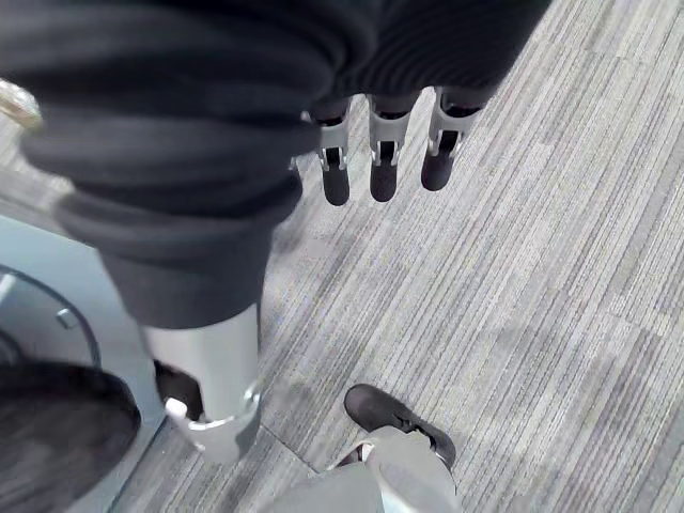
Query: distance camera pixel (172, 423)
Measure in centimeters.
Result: 61.8 centimeters
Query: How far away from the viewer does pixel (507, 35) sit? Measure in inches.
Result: 2.8 inches
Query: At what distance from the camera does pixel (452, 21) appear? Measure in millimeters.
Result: 64 millimeters
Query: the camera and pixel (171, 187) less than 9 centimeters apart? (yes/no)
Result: yes
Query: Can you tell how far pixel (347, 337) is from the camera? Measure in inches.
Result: 23.1 inches
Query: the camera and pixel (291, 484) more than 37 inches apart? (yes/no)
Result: no
